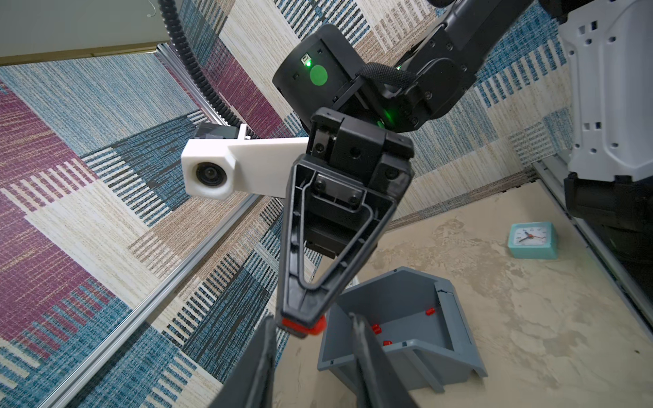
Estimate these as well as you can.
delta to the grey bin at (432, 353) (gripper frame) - 16.5 cm right / 24.3 cm down / 13.4 cm forward
